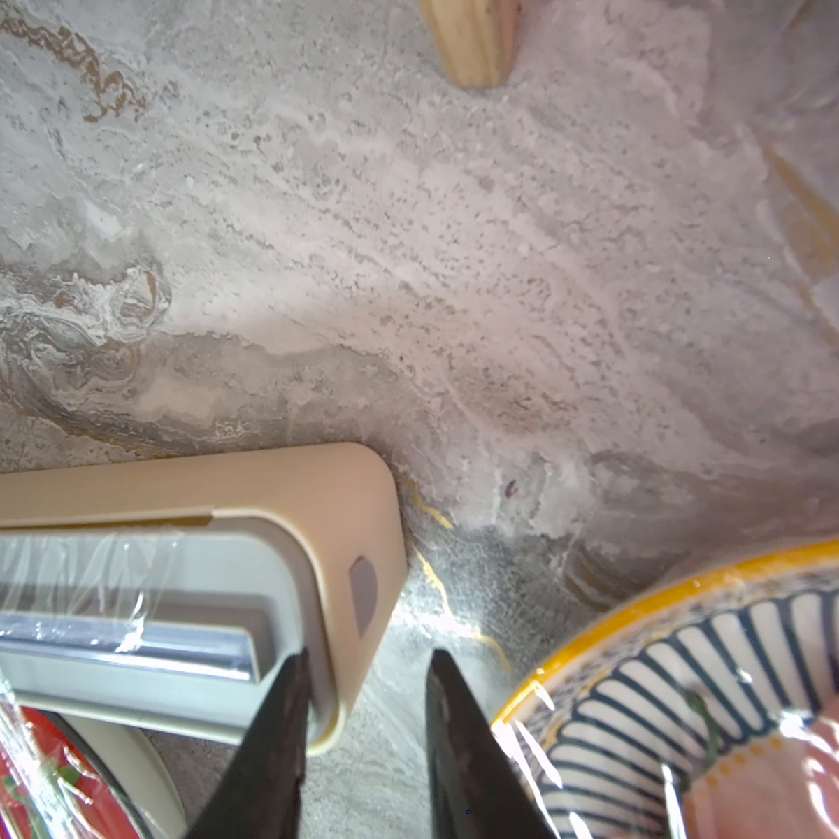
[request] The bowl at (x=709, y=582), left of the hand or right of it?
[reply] Easy: right.
